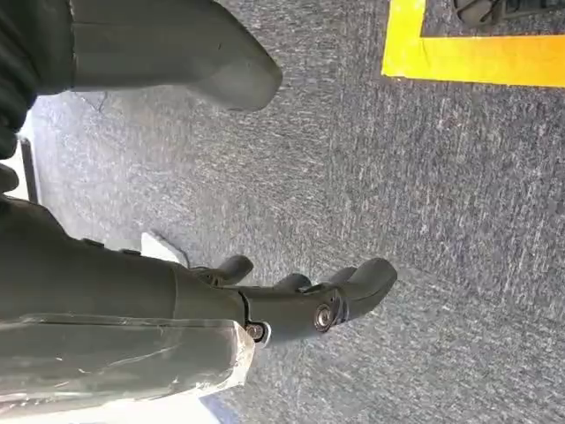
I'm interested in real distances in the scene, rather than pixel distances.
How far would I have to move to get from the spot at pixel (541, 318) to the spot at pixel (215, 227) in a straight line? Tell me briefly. Estimated: 77.3 cm.
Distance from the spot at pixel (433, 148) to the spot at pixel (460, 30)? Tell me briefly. About 16.8 cm.
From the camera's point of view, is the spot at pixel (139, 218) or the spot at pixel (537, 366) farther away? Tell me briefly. My answer is the spot at pixel (139, 218).
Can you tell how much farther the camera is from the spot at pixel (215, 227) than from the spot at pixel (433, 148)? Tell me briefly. Around 47.2 cm deeper.
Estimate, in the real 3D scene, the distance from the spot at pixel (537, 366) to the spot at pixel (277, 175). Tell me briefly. 57.2 cm
